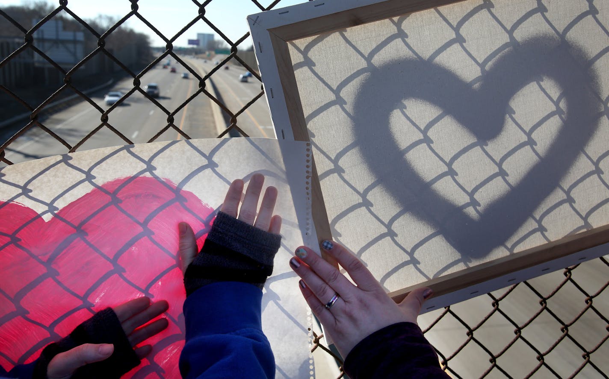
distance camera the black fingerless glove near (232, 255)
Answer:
~0.563 m
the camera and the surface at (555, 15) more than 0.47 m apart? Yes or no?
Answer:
Yes
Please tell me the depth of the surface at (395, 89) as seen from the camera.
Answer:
~0.586 m
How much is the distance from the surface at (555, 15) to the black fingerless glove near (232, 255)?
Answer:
~0.470 m
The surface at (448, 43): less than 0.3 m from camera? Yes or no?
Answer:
No
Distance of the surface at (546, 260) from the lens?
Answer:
~0.621 m
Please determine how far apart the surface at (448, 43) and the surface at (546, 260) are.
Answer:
~0.288 m
